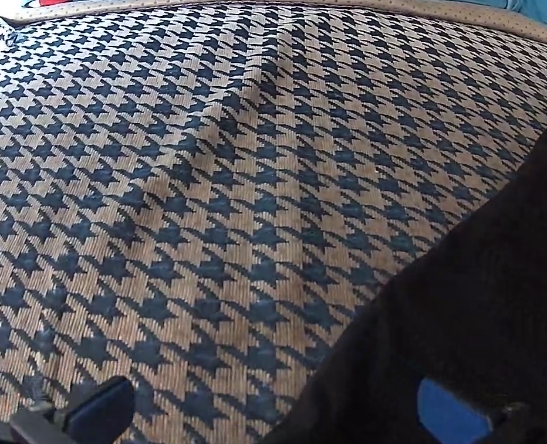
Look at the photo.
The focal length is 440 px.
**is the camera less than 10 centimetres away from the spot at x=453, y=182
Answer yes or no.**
No.

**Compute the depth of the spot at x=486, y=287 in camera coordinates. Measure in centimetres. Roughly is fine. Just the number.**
20

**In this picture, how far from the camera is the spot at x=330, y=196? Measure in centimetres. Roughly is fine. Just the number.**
24

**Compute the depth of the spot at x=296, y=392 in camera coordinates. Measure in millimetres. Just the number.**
165

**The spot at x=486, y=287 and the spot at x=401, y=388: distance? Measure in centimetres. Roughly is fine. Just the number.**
7

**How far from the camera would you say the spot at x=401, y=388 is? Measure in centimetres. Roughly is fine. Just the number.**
16

